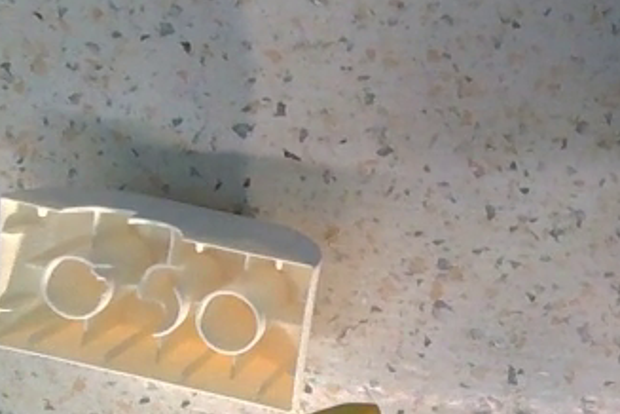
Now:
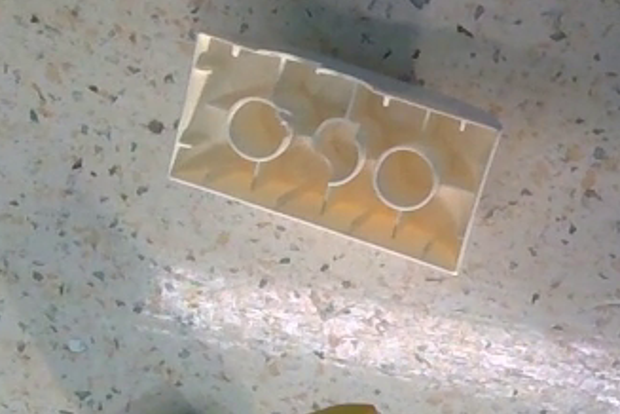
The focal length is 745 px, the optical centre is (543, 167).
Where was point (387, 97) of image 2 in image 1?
[200, 245]
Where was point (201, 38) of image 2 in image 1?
[7, 203]
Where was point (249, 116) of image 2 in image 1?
[65, 275]
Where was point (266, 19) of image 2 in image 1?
[93, 163]
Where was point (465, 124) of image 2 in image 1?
[281, 264]
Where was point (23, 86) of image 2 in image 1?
out of view
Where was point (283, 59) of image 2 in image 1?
[96, 213]
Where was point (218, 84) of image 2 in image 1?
[36, 242]
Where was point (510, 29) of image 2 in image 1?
[337, 149]
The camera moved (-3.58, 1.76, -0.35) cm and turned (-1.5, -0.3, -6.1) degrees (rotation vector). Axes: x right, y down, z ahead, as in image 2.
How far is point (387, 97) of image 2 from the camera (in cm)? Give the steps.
Match in image 1: (200, 245)
Lens distortion: small
Corrected for the turn = (200, 245) rotated by (1.5, 0.3, 6.1) degrees = (200, 189)
Parallax in x = 200 - 387 = -187 px
Pixels from centre = 200 - 543 = -343 px
Depth = (focal length · move right - pixels from centre · move ahead) / parallax = (745 · (-3.58) - (-343) · (-0.35)) / (-187) = (-2667.1 - 120.05) / (-187) = -2787.15 / (-187) = 14.9 cm
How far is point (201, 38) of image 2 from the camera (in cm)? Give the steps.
Match in image 1: (7, 203)
Lens distortion: too large to triangulate
Estimated depth ≈ 14.6 cm
